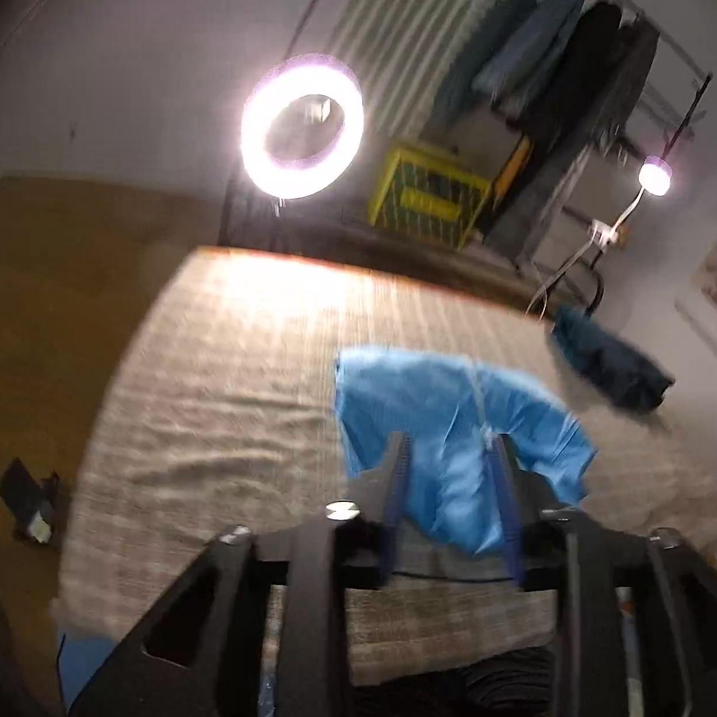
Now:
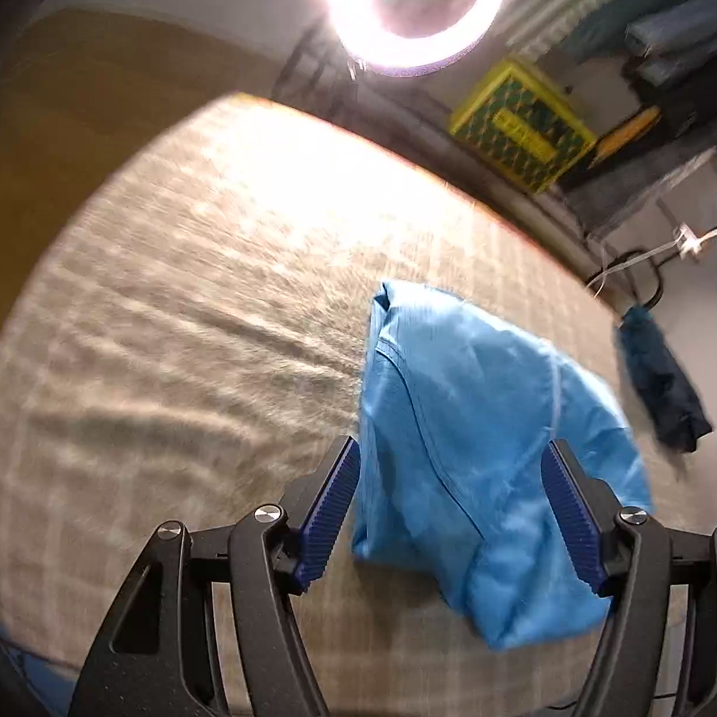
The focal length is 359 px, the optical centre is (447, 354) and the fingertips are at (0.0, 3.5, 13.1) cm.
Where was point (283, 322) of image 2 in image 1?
[282, 393]
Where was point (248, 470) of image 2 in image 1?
[280, 476]
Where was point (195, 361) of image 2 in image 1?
[234, 425]
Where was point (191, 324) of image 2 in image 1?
[226, 405]
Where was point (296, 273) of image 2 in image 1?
[282, 363]
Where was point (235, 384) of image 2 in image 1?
[262, 432]
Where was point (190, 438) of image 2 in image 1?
[242, 466]
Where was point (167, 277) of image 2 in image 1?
[202, 383]
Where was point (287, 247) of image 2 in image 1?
[272, 348]
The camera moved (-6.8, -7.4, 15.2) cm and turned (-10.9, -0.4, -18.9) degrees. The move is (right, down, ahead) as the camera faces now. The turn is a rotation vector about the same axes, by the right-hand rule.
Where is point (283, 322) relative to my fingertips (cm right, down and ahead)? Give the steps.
In image 1: (282, 393)
Lens distortion: small
With the camera's turn undone = (282, 393) rotated by (10.9, 0.4, 18.9) degrees = (291, 270)
Disparity in y = 270 − 322 = -52 px
Pixels from centre = 270 − 354 = -84 px
Depth = (focal length × move down − pixels from centre × move ahead) ÷ disparity = (359 × (-7.4) − (-84) × 15.2) ÷ (-52) = (-2656.6 − (-1276.8)) ÷ (-52) = -1379.8 ÷ (-52) = 26.5 cm
Right of the camera ≈ -13.1 cm
Down from the camera ≈ -2.5 cm
Offset = (right, down, depth) − fingertips = (-13.1, -2.5, 26.5) − (0.0, 3.5, 13.1) = (-13.1, -6.0, 13.4) cm
If I closed now, would that point be between the fingertips? no
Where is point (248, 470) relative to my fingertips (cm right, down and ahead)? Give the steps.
In image 1: (280, 476)
Lens distortion: large, but it has little effect on this depth
With the camera's turn undone = (280, 476) rotated by (10.9, 0.4, 18.9) degrees = (269, 347)
Disparity in y = 347 − 470 = -123 px
Pixels from centre = 347 − 354 = -7 px
Depth = (focal length × move down − pixels from centre × move ahead) ÷ disparity = (359 × (-7.4) − (-7) × 15.2) ÷ (-123) = (-2656.6 − (-106.4)) ÷ (-123) = -2550.2 ÷ (-123) = 20.7 cm
Right of the camera ≈ -13.5 cm
Down from the camera ≈ 7.9 cm
Offset = (right, down, depth) − fingertips = (-13.5, 7.9, 20.7) − (0.0, 3.5, 13.1) = (-13.5, 4.4, 7.6) cm
If I closed now, would that point be between the fingertips? no
